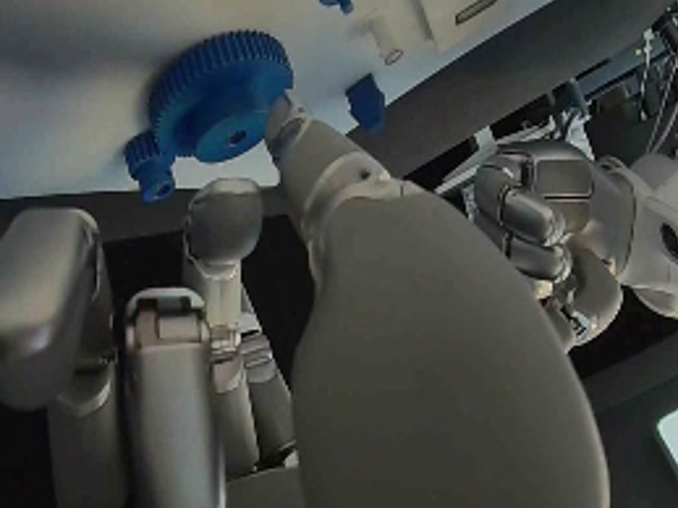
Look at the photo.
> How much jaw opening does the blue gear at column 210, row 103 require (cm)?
It's about 5.7 cm across.
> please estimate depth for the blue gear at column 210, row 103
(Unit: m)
0.123 m or so.
